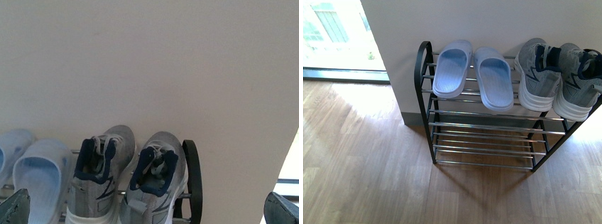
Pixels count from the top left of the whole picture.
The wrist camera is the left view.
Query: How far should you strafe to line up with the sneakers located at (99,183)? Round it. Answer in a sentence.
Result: For the fingers to line up with the sneakers located at (99,183), the hand should shift 0.05m left.
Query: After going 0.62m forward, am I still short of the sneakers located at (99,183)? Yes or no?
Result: No.
